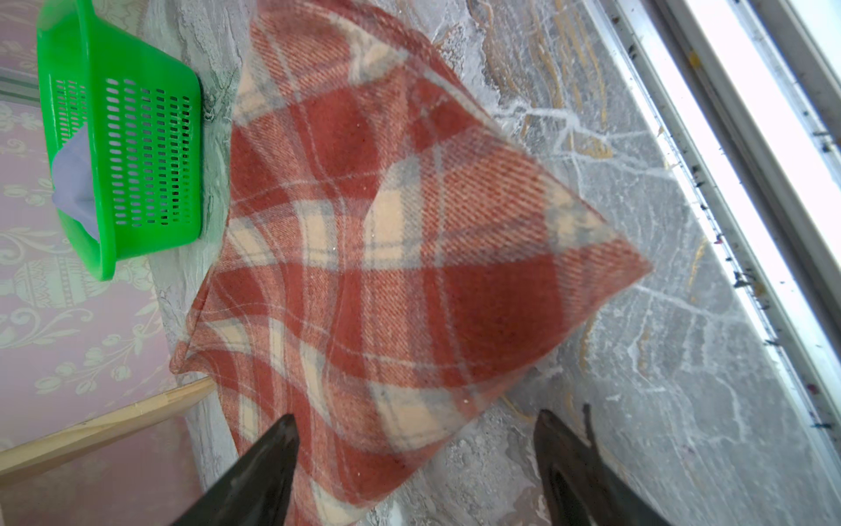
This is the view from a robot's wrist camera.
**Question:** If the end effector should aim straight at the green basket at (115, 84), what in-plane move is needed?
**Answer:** Left by 28.0 centimeters, up by 9.9 centimeters.

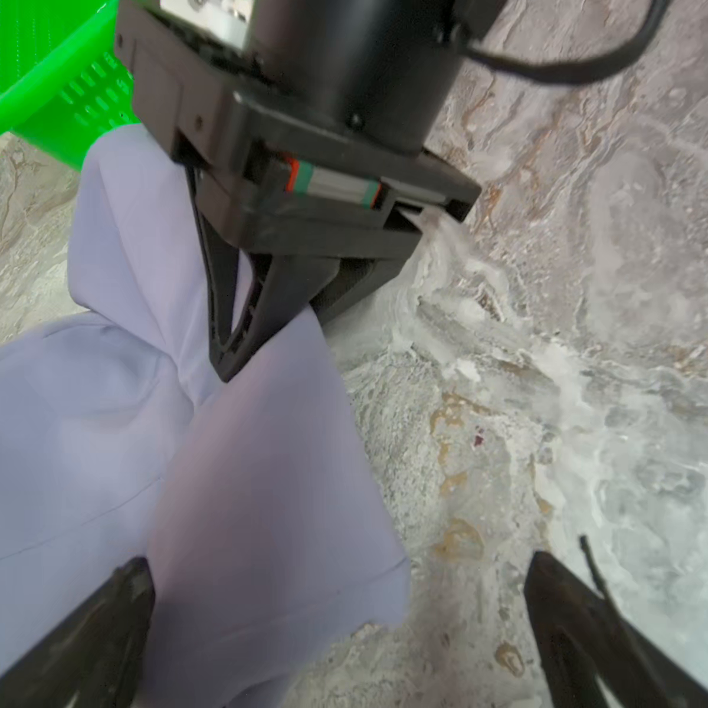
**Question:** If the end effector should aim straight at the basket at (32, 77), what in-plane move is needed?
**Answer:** Left by 14.4 centimeters, up by 11.0 centimeters.

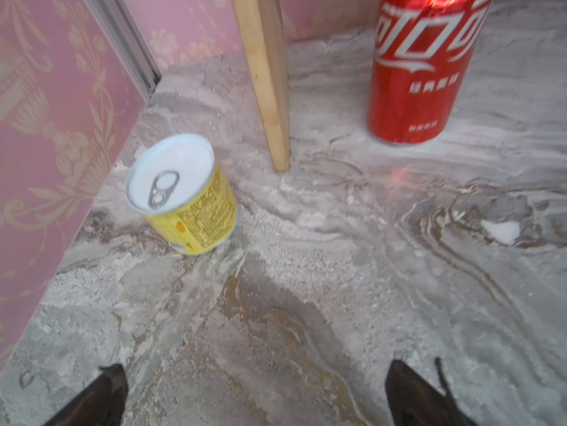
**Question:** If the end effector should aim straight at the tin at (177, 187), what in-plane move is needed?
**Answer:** Left by 5.9 centimeters, up by 2.2 centimeters.

